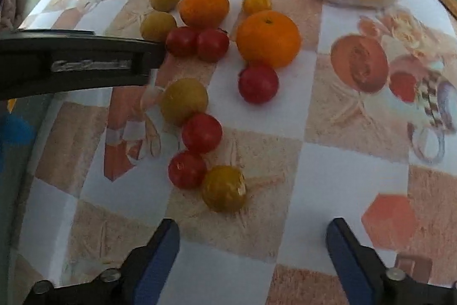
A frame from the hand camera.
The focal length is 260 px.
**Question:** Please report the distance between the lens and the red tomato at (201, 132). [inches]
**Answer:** Approximately 5.1 inches.

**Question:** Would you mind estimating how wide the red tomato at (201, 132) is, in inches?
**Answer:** Approximately 0.8 inches.

